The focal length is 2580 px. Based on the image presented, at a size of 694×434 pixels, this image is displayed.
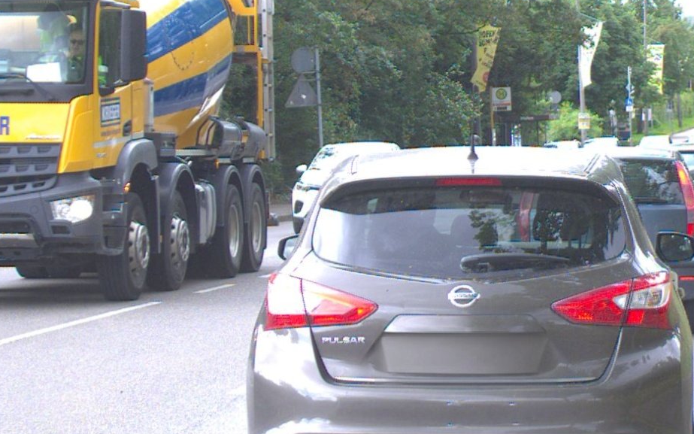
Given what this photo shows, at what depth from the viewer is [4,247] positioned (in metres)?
24.5

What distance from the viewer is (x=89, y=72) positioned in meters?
24.5

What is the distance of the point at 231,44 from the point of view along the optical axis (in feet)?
94.1

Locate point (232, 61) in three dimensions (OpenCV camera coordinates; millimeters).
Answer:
(-1271, -1721, 28642)

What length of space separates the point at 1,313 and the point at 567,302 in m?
14.7

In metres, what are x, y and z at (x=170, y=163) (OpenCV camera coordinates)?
(-1.73, -0.52, 25.24)

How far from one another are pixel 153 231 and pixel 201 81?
3.23 m

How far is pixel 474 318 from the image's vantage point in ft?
31.0

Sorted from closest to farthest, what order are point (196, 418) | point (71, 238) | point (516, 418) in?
1. point (516, 418)
2. point (196, 418)
3. point (71, 238)

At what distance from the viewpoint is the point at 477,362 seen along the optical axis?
9.56 metres

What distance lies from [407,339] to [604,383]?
0.74 metres

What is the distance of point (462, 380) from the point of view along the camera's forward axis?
31.4 ft

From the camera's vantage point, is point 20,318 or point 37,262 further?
point 37,262

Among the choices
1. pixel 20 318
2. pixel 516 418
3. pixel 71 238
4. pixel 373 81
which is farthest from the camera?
pixel 373 81

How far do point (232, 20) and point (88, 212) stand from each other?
5.35 m

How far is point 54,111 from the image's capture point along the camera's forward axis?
80.0ft

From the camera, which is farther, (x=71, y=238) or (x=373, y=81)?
(x=373, y=81)

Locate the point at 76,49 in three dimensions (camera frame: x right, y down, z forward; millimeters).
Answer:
(-2701, -1666, 25715)

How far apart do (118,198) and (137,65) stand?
1347 millimetres

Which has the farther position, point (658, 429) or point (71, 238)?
point (71, 238)

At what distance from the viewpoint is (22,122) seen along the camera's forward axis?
79.9 ft

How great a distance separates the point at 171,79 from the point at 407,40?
44372 millimetres

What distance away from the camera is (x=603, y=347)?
9.45 metres
